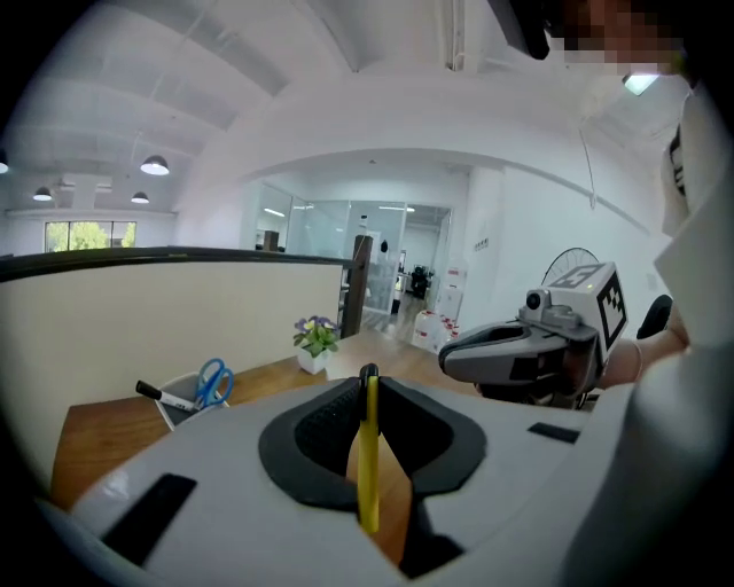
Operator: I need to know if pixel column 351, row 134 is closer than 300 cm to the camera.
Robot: yep
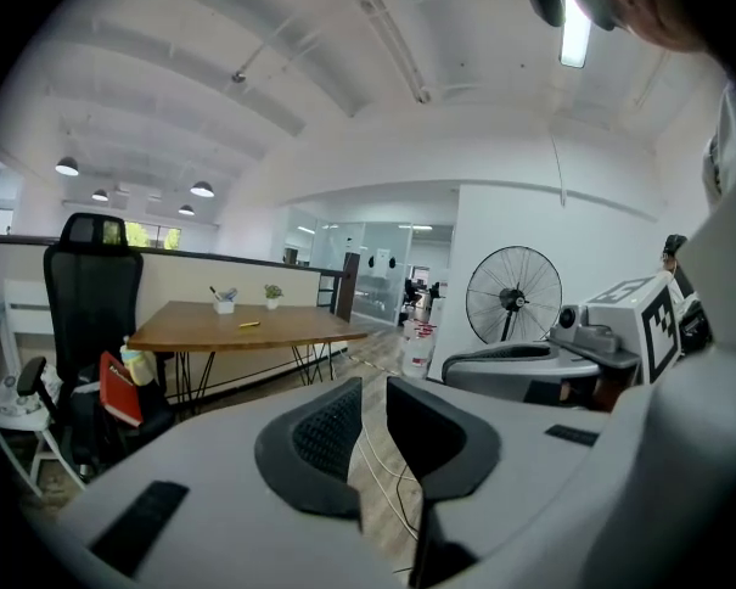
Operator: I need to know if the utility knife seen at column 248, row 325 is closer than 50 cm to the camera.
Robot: nope
